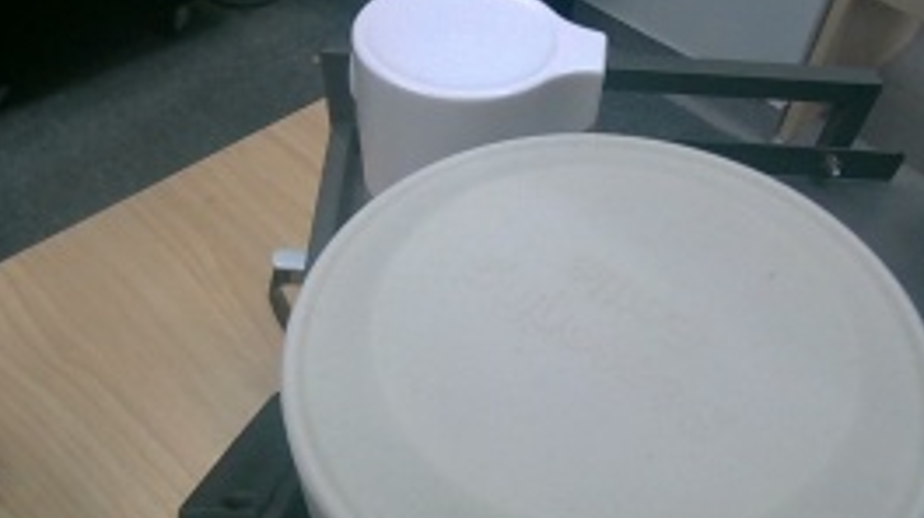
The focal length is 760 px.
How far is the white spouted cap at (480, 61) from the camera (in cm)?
19.6
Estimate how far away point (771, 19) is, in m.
1.45
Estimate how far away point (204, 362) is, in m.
0.42
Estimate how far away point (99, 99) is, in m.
1.46
